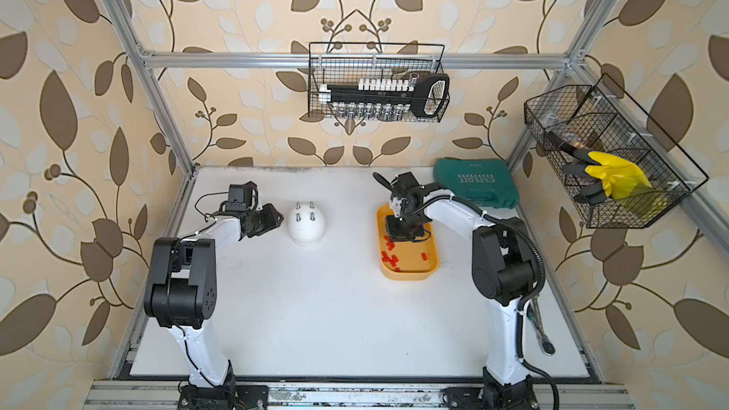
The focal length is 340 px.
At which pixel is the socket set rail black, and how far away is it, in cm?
(395, 98), 84.8 cm
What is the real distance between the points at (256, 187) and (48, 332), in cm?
53.9
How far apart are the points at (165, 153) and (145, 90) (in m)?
0.216
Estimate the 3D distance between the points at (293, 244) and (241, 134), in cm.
42.3
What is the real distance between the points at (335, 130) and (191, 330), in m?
0.790
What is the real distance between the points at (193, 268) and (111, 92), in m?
0.598
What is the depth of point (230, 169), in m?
1.228
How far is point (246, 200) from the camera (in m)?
0.818
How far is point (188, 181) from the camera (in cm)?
125.9
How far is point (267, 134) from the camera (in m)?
1.155
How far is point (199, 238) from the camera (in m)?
0.566
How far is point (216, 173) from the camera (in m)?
1.233
